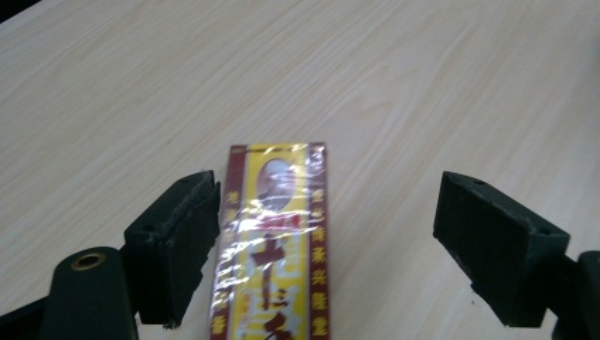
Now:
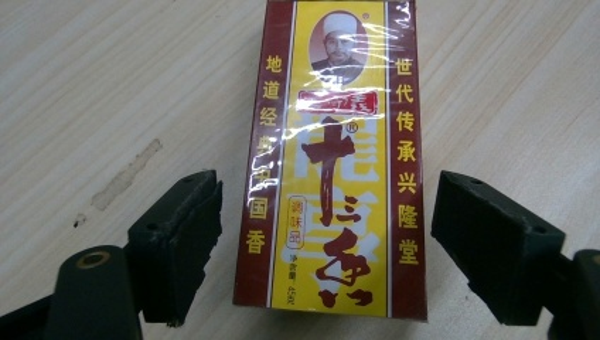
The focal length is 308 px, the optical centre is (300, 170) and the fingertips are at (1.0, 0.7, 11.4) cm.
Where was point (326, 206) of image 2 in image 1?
[266, 296]
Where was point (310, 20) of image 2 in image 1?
[257, 165]
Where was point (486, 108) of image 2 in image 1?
[378, 223]
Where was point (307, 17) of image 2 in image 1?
[256, 163]
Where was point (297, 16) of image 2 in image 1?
[249, 162]
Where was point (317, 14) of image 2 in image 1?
[262, 161]
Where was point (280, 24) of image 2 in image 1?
[238, 169]
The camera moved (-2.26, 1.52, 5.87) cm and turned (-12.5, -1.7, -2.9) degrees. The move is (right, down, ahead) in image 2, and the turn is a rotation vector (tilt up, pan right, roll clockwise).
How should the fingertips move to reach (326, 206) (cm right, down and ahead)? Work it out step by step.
Same point in image 1: (266, 296)
Lens distortion: small
Corrected for the turn = (266, 296) rotated by (12.5, 1.7, 2.9) degrees = (273, 221)
Disparity in x = 273 - 326 = -53 px
Pixels from centre = 273 - 300 = -27 px
Depth = (focal length * move right - pixels from centre * move ahead) / disparity = (308 * (-2.26) - (-27) * 5.87) / (-53) = (-696.08 - (-158.49)) / (-53) = -537.59 / (-53) = 10.1 cm
Right of the camera = (x - centre x) * depth / focal length = (326 - 300) * 10.1 / 308 = 0.9 cm
Down from the camera = (y - centre y) * depth / focal length = (206 - 170) * 10.1 / 308 = 1.2 cm
From the fingertips = (right, down, depth) - fingertips = (0.9, 1.2, 10.1) - (1.0, 0.7, 11.4) = (-0.1, 0.5, -1.3) cm
Would the fingertips close on that exact spot? yes
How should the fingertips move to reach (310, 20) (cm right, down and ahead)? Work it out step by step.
Same point in image 1: (257, 165)
Lens distortion: small
Corrected for the turn = (257, 165) rotated by (12.5, 1.7, 2.9) degrees = (267, 95)
Disparity in y = 95 - 20 = 75 px
Pixels from centre = 95 - 170 = -75 px
Depth = (focal length * move down - pixels from centre * move ahead) / disparity = (308 * 1.52 - (-75) * 5.87) / 75 = (468.16 - (-440.25)) / 75 = 908.41 / 75 = 12.1 cm
Right of the camera = (x - centre x) * depth / focal length = (310 - 300) * 12.1 / 308 = 0.4 cm
Down from the camera = (y - centre y) * depth / focal length = (20 - 170) * 12.1 / 308 = -5.9 cm
From the fingertips = (right, down, depth) - fingertips = (0.4, -5.9, 12.1) - (1.0, 0.7, 11.4) = (-0.6, -6.6, 0.7) cm
Would the fingertips close on that exact spot? no
